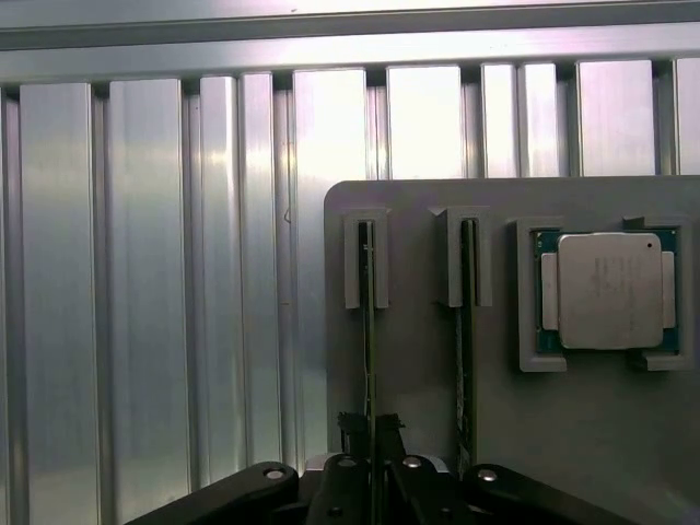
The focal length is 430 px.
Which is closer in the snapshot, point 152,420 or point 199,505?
point 199,505

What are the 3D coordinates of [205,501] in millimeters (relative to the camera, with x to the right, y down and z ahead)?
(-30, 48, 88)

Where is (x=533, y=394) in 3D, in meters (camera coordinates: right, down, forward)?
(0.072, 0.050, 0.168)

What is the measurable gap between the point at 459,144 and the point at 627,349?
4.11 inches

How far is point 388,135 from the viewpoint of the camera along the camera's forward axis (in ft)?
0.594

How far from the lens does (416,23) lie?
7.15 inches

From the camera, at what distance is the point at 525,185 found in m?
0.172

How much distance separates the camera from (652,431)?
6.59 inches

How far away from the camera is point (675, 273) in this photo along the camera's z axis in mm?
158

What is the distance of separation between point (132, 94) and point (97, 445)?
15.1 cm

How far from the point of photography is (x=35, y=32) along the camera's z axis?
185 mm

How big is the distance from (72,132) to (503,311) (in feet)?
0.642

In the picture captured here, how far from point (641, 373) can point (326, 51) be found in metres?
0.183

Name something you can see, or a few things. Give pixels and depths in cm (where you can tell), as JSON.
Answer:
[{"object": "square silver processor", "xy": [609, 290], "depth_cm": 15.5}, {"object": "grey holder", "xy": [421, 372], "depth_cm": 16.9}, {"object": "ram", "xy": [369, 328]}]

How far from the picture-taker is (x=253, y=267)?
0.182m

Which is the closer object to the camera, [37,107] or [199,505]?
[199,505]

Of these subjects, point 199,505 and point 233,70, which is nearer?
point 199,505

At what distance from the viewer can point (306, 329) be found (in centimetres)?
18.0
